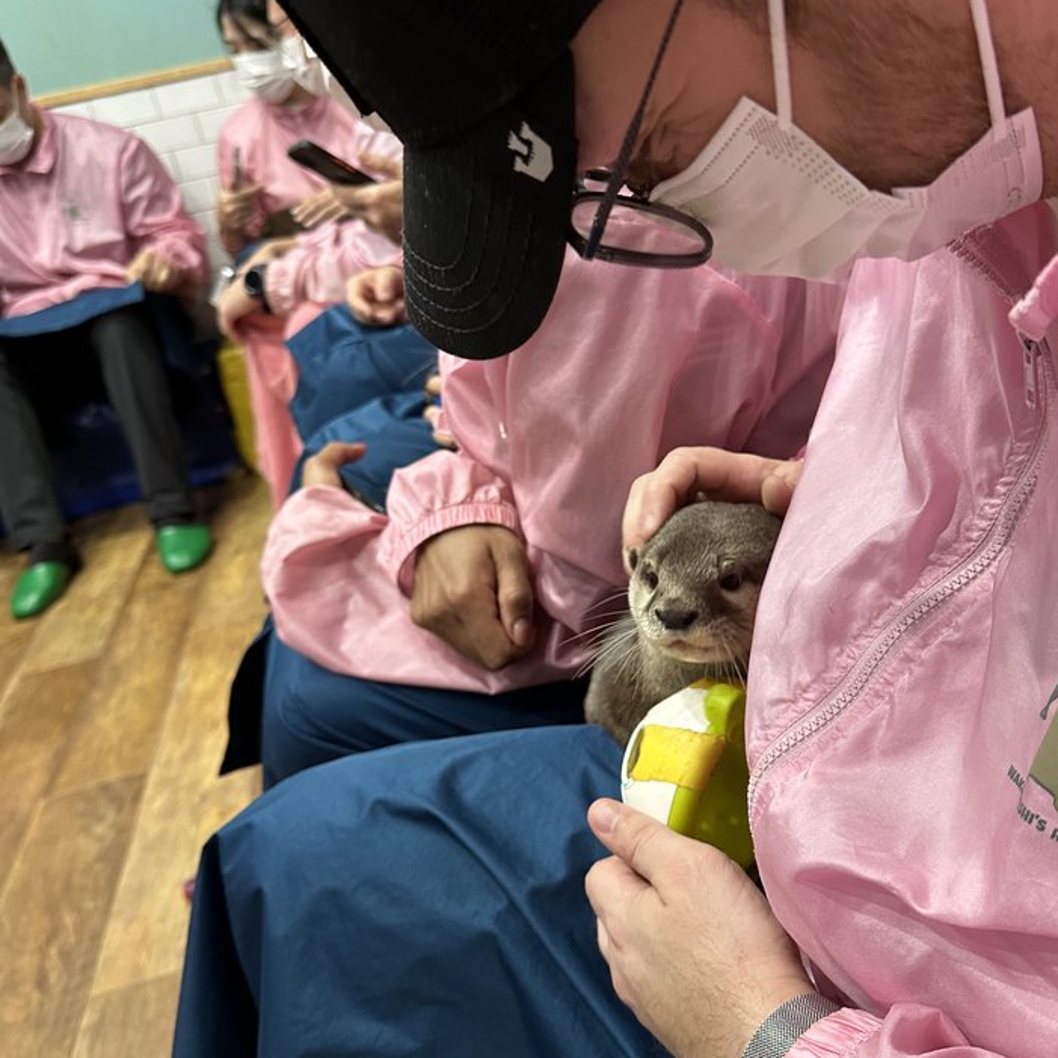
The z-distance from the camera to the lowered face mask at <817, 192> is 20 in.
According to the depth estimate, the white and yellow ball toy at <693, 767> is 27 in from the camera.
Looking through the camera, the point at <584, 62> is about 18 in away.
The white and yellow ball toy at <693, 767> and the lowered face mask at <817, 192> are 12 in apart.
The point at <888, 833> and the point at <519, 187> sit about 11 in from each other.
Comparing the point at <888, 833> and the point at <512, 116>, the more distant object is the point at <888, 833>.
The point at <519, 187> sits 19 in from the camera.
